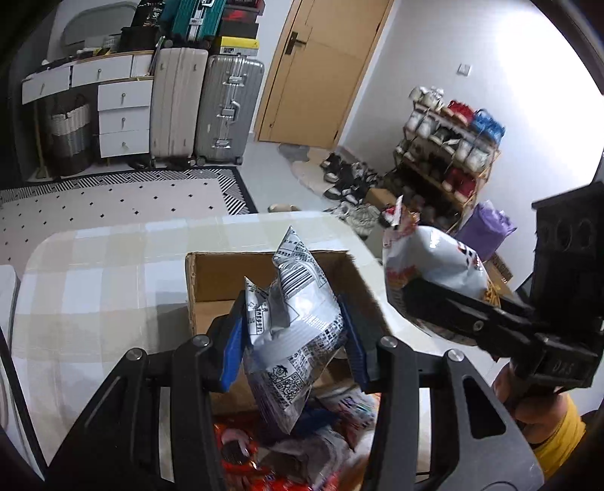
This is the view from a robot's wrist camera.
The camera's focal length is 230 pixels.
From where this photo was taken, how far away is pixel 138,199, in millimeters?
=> 1145 mm
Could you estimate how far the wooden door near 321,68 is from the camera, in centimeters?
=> 192.0 cm
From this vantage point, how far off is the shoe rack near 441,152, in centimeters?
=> 146.1 cm
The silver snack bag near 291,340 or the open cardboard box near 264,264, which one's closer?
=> the silver snack bag
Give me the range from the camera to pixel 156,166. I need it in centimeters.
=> 142.4 cm
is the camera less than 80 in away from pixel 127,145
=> yes
